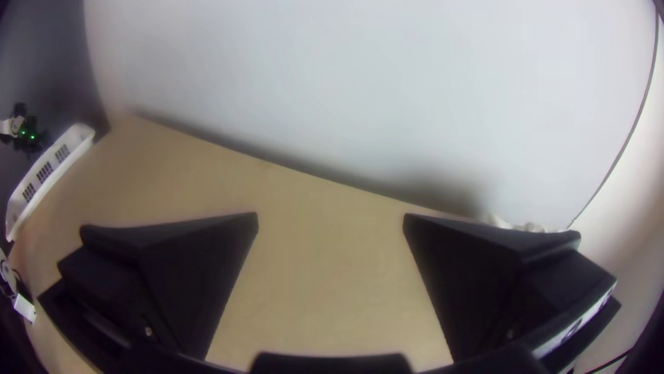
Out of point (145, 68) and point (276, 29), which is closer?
point (276, 29)

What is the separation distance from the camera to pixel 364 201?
0.438 meters

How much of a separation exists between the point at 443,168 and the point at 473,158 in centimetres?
7.7

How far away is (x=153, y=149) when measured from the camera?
48.6cm

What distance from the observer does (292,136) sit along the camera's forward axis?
0.592 metres

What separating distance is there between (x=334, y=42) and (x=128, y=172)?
1.824ft

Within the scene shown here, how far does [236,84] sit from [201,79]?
13.1cm

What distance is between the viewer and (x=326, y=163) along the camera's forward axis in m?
0.611

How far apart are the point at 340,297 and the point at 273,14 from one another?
522mm

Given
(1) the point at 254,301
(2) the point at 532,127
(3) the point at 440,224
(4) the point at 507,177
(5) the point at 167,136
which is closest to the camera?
(3) the point at 440,224

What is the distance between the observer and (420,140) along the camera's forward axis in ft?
1.623

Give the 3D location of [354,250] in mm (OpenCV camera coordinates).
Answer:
(34, 144, 355)

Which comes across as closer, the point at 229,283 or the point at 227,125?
the point at 229,283

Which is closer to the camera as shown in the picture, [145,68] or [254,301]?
[254,301]

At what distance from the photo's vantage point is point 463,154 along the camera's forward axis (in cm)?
47.7

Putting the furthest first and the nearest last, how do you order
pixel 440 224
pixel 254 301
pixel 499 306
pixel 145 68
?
pixel 145 68 > pixel 254 301 > pixel 440 224 > pixel 499 306

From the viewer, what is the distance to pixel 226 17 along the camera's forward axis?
438 mm

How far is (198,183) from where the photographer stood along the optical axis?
0.424 meters

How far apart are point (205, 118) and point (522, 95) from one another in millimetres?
830

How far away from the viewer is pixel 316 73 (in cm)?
47.3

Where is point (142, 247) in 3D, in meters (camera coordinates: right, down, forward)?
(-0.044, 0.020, 0.039)

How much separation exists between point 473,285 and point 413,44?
1.379 feet

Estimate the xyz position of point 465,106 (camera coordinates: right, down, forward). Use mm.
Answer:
(264, -105, 414)
